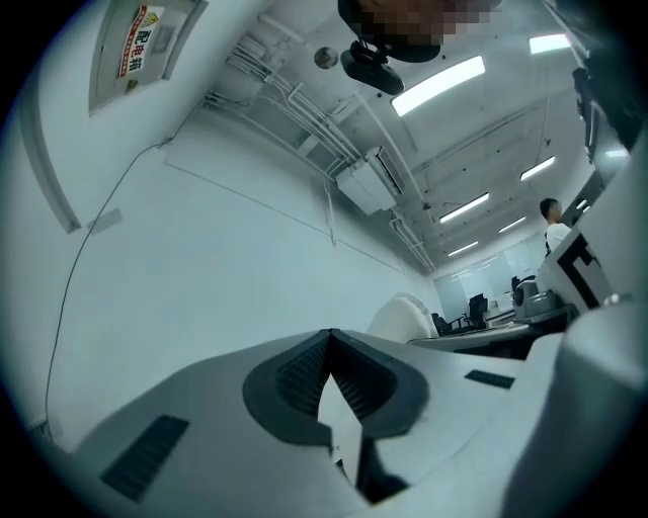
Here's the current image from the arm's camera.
### Checking: how far is the surface at (449, 308) from my camera right now? A rough figure will do.
About 4.7 m from the camera.

### What is the direct line distance between the surface at (320, 137) and the surface at (223, 154)? A rough figure will do.
About 1.0 m.

### Estimate the distance that separates the surface at (449, 308) and the surface at (244, 159). A rough figure will do.
Estimated: 7.1 m.

### 0.8 m — is the surface at (372, 282) closer than that to the camera? Yes or no?
no

### distance camera the surface at (328, 293)
A rough figure will do.
1.2 m, roughly.

### the camera and the surface at (244, 159) less than 2 m apart? Yes or no?
yes

